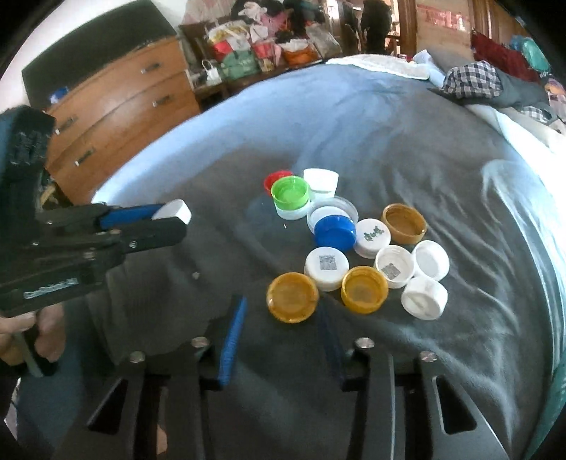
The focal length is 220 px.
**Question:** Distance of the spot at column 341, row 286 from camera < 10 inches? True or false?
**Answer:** True

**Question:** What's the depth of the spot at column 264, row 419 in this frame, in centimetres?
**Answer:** Looks like 9 centimetres.

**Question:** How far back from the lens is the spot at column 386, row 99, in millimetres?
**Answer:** The spot at column 386, row 99 sits about 346 millimetres away.

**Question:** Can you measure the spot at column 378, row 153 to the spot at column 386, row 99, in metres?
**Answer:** I get 0.26 metres.

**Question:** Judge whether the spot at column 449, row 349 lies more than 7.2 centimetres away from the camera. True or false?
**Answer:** True

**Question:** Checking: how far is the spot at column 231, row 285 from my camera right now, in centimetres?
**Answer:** 15 centimetres.

